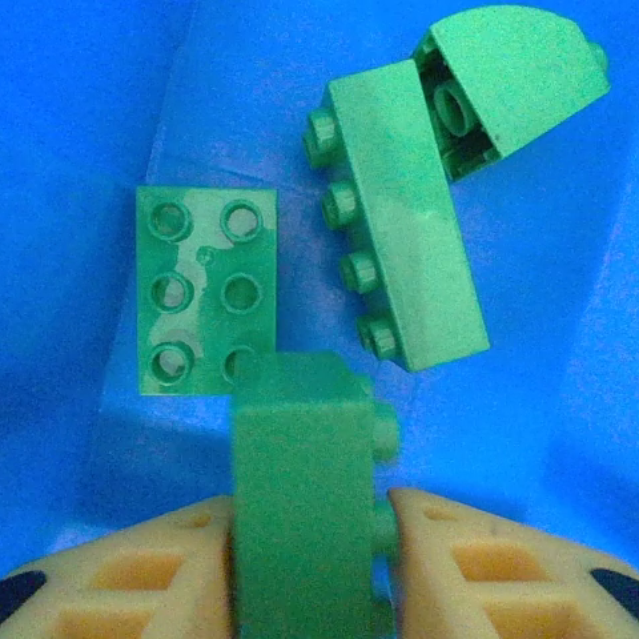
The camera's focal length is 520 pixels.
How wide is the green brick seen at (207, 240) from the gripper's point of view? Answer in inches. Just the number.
1.2
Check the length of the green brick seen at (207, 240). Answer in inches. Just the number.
1.8
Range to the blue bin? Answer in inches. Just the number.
5.3
